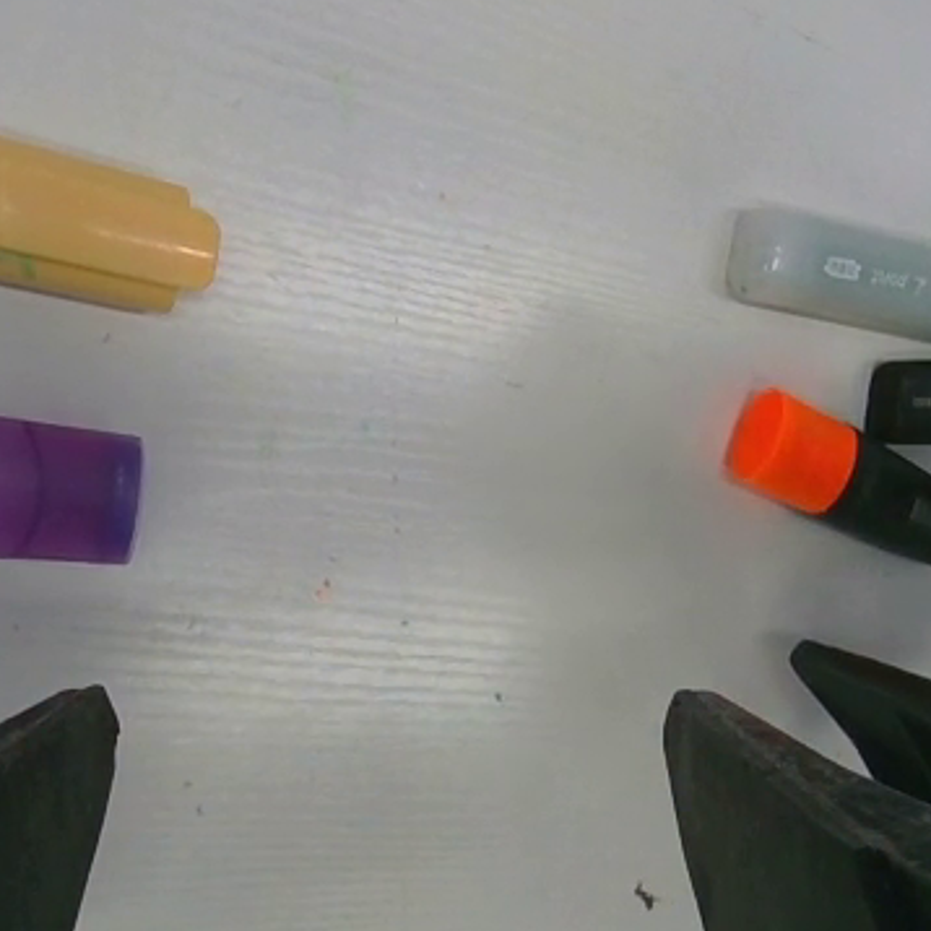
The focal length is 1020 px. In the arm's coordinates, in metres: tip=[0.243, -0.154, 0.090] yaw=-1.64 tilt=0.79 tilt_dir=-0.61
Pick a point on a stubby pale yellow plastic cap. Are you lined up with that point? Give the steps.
Stubby pale yellow plastic cap: at (42, 219)
Where the gripper would land if lowered vertically: (222, 594)
Error right in the image ≈ -0.034 m
Error up in the image ≈ 0.074 m
Image right, in the arm's axes = (cos(yaw), sin(yaw)) = (cos(-1.64), sin(-1.64)) = (-0.069, -0.998)
Image up, in the arm's axes = (-sin(yaw), cos(yaw)) = (0.998, -0.069)
Move = error right × image right + error up × image up = -0.034 × (-0.069, -0.998) + 0.074 × (0.998, -0.069) = (0.076, 0.029) m
New position = tip + move = (0.243, -0.154) + (0.076, 0.029) = (0.319, -0.125) m
Distance to move = √(0.076² + 0.029²) = 0.081 m
Lined up (within 0.02 m)? 0.081 ≥ 0.02, so no
